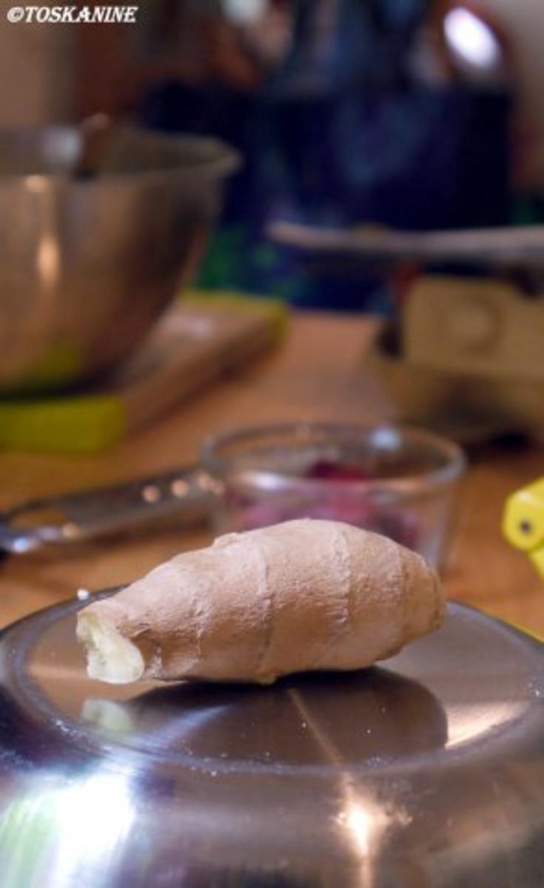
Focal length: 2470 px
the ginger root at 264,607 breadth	0.035 m
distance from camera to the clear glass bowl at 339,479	0.812 m
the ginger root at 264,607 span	0.085 m
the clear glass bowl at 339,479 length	0.081 m
